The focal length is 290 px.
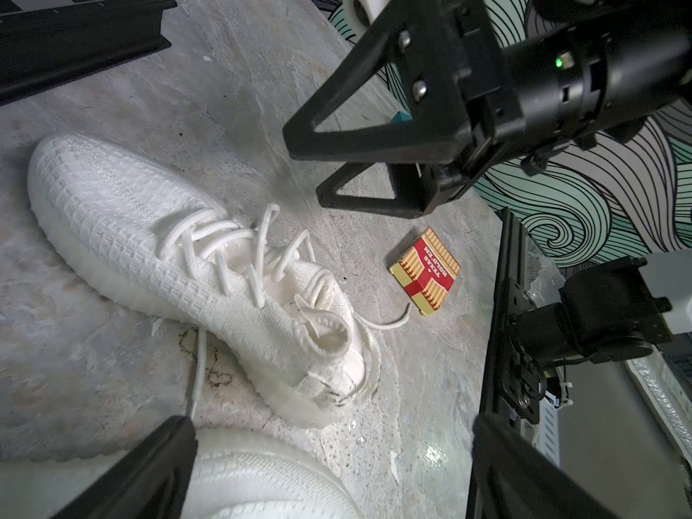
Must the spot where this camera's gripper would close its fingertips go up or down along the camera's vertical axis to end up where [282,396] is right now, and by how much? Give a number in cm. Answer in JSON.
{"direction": "down", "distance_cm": 2.9}

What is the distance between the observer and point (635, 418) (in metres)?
0.555

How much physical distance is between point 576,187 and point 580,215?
5.8 centimetres

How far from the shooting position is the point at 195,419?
169 mm

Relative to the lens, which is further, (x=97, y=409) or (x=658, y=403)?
(x=658, y=403)

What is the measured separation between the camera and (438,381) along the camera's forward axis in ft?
0.994

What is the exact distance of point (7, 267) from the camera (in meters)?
0.149

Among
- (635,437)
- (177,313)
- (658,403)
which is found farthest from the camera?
(658,403)

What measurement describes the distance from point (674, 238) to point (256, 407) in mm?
769

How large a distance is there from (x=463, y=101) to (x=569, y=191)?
60.0 cm

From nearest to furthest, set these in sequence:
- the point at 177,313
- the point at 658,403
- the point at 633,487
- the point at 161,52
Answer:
the point at 177,313 → the point at 161,52 → the point at 633,487 → the point at 658,403

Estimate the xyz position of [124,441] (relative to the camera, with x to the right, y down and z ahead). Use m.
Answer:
(-0.118, 0.091, 0.148)

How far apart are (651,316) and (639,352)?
0.052m

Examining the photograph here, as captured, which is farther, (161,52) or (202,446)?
(161,52)

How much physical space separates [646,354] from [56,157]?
1.709 ft

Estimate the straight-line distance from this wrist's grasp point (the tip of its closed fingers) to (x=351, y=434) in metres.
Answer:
0.150

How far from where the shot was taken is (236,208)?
0.250 metres

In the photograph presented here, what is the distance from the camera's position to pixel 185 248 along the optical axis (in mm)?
155

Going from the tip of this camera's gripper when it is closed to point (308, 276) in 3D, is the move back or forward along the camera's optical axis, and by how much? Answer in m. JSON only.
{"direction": "forward", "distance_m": 0.085}

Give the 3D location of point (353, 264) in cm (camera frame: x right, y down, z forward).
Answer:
(0.7, 0.6, 30.3)

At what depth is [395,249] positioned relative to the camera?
1.167 ft

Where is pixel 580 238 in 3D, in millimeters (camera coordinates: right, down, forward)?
(484, -40, 627)

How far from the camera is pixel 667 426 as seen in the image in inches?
23.47

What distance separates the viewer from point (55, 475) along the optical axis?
0.420 feet

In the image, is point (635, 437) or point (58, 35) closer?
point (58, 35)

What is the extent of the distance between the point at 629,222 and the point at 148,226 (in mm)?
772

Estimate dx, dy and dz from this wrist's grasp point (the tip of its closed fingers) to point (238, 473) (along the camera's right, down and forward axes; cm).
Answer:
(-5.1, 5.2, 5.2)
